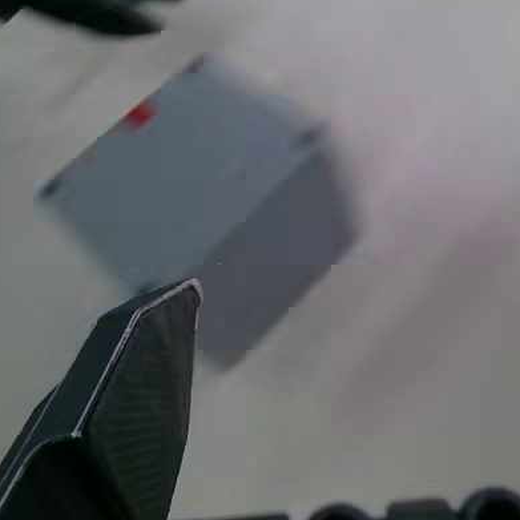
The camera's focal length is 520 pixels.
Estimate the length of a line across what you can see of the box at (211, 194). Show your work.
True size ≈ 8.7 cm
Endpoints: (129, 112), (306, 289)
Apparent size = √((306 − 129)² + (289 − 112)²) = 250 px
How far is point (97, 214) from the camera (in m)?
0.16
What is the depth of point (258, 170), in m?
0.16
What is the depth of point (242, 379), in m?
0.18
